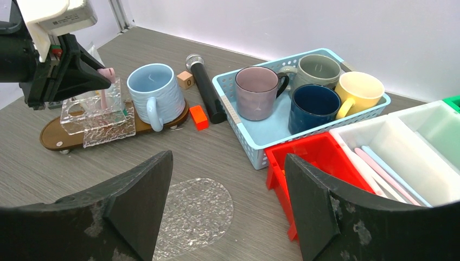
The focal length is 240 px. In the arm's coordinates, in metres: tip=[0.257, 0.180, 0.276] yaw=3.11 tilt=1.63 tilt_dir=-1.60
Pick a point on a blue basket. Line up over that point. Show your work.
Blue basket: at (260, 133)
Going straight down, the gripper lands: below the picture
Gap right in the picture: about 0.054 m
Gap up in the picture: about 0.246 m
Picture right, in the arm's axes = (cos(yaw), sin(yaw)) = (cos(3.11), sin(3.11)) = (-1.000, 0.032)
Picture up, in the arm's axes = (-sin(yaw), cos(yaw)) = (-0.032, -1.000)
Move = gap right * picture right + gap up * picture up = 0.054 * (-1.000, 0.032) + 0.246 * (-0.032, -1.000) = (-0.062, -0.244) m
Target = tip + move = (0.257, 0.180) + (-0.062, -0.244) = (0.195, -0.064) m
Length of the move = sqrt((-0.062)^2 + (-0.244)^2) = 0.252 m
Already lined up (within 0.02 m)? 0.252 >= 0.02, so no
